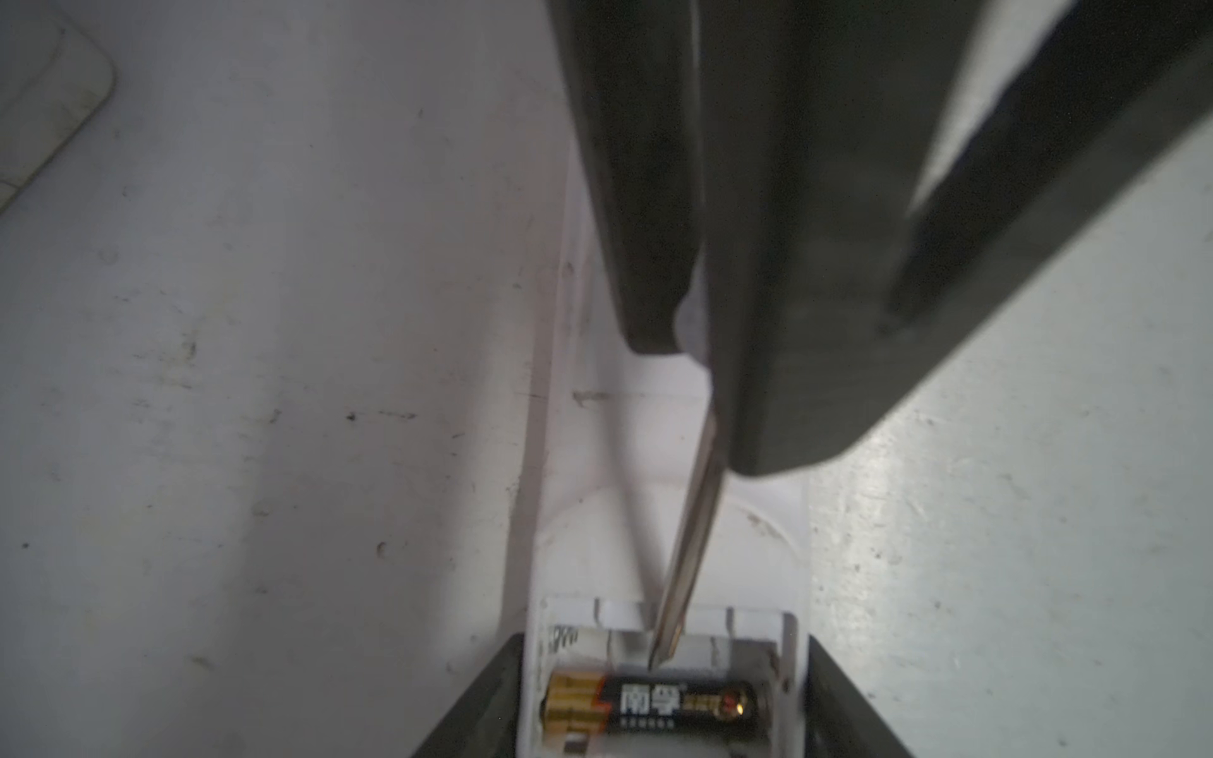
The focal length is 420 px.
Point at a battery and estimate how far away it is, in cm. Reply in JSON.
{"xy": [591, 701], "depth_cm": 8.5}
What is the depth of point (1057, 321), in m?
0.101
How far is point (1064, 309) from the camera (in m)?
0.101
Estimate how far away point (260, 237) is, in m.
0.102
